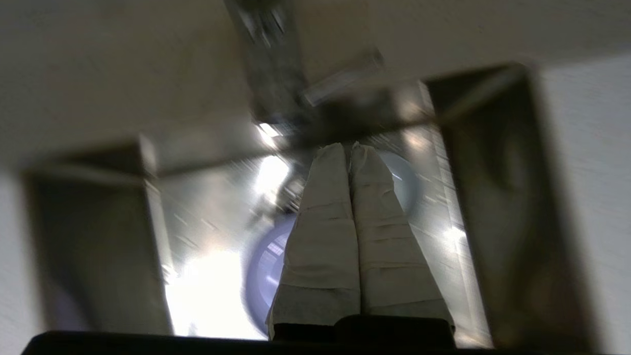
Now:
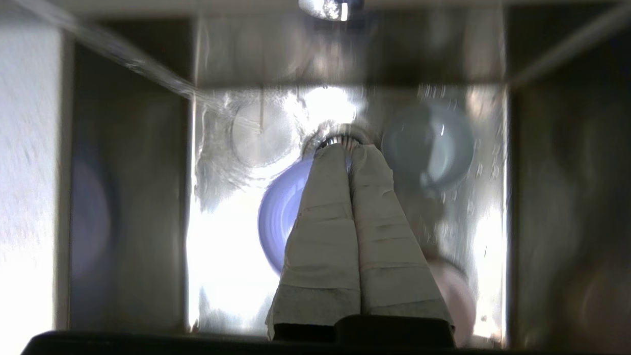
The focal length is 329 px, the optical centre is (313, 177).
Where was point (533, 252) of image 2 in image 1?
[489, 262]
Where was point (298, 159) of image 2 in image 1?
[270, 225]
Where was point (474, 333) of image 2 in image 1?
[458, 342]
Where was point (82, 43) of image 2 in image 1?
[35, 181]
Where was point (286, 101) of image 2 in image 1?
[241, 172]
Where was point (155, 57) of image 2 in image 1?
[109, 167]
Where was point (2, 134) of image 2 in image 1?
out of view
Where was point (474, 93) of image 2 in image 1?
[409, 132]
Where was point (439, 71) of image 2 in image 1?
[376, 123]
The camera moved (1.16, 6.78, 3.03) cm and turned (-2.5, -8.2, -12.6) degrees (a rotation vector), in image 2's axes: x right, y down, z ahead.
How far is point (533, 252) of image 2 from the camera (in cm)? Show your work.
In image 1: (489, 262)
Lens distortion: small
Without the rotation = (489, 262) rotated by (2.5, 8.2, 12.6) degrees = (528, 298)
Shift in y = 298 - 252 = 46 px
Pixels from centre = 298 - 177 = 121 px
Depth = (focal length · move down - pixels from centre · move ahead) / shift = (329 · 6.78 - 121 · 3.03) / 46 = (2230.62 - 366.63) / 46 = 1863.99 / 46 = 40.5 cm
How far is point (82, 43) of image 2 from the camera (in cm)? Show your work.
In image 1: (35, 181)
Lens distortion: small
Without the rotation = (35, 181) rotated by (2.5, 8.2, 12.6) degrees = (113, 117)
Shift in y = 117 - 43 = 74 px
Pixels from centre = 117 - 177 = -60 px
Depth = (focal length · move down - pixels from centre · move ahead) / shift = (329 · 6.78 - (-60) · 3.03) / 74 = (2230.62 - (-181.8)) / 74 = 2412.42 / 74 = 32.6 cm
